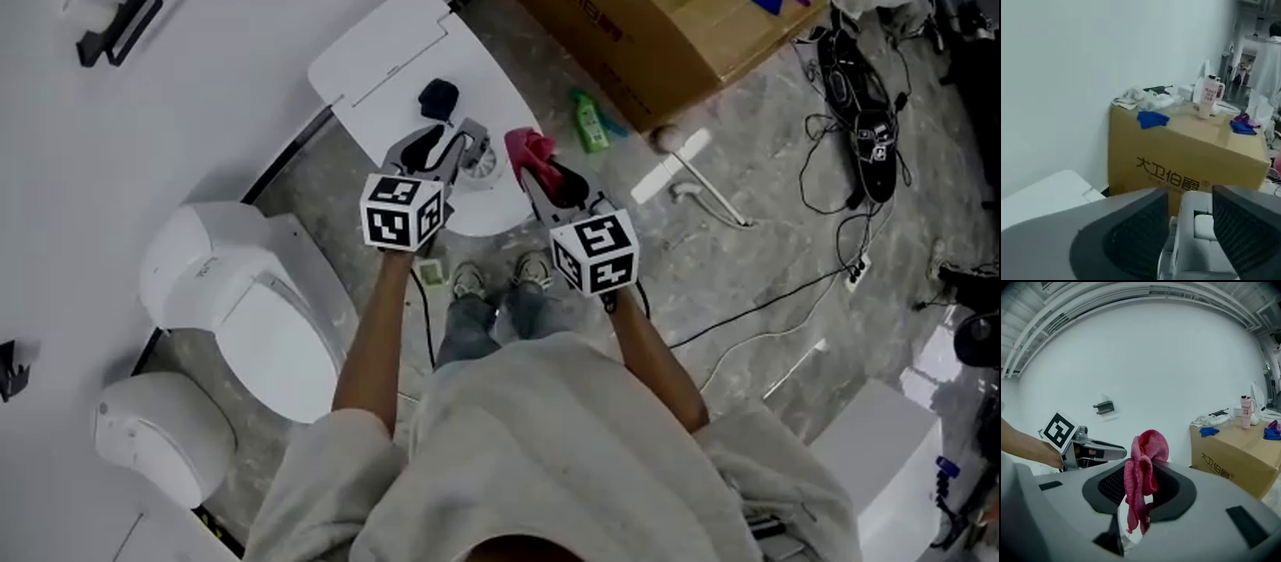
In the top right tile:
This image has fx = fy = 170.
Q1. Does pixel (1127,160) appear closer to the camera than pixel (1073,173) in this picture? True or false?
A1. False.

Q2. At what distance from the camera does pixel (1129,154) appear, in meters?
A2. ~0.903 m.

Q3. Distance from camera to pixel (1265,25): does it exceed 1 m? True or false?
A3. True.

Q4. how far pixel (1129,154) from pixel (1073,173)
I need it in meters.
A4. ~0.322 m.

